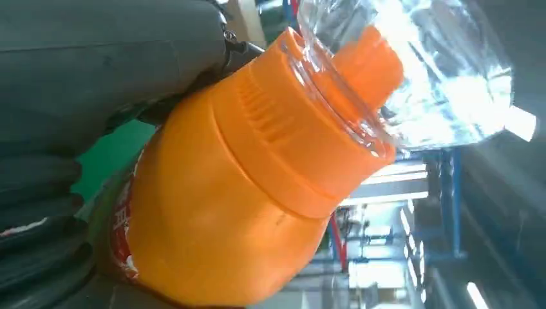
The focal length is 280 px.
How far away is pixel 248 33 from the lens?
87.5cm

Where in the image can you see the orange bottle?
(245,187)
